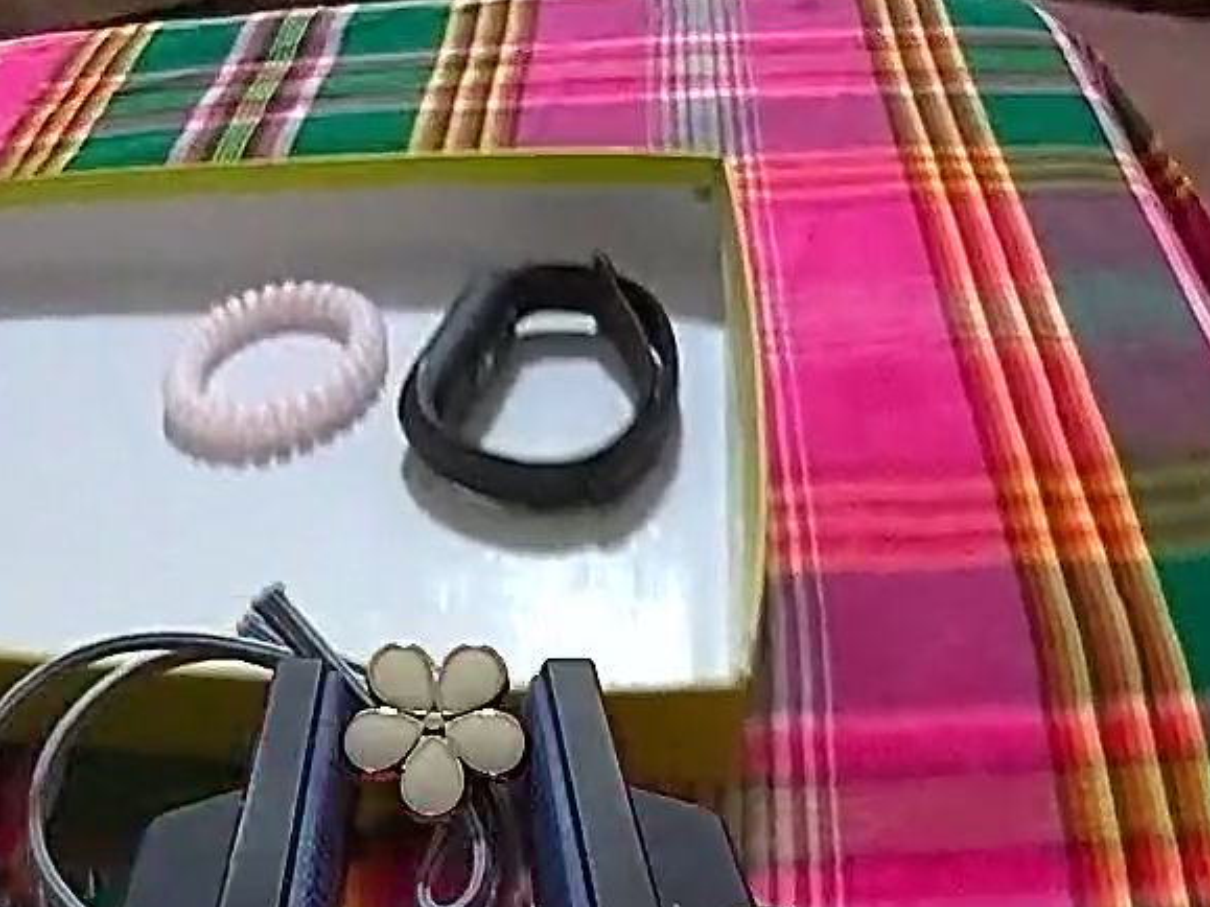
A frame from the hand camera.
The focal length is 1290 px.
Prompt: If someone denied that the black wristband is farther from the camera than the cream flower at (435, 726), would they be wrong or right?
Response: Wrong.

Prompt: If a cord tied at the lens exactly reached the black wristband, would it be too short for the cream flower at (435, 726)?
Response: No.

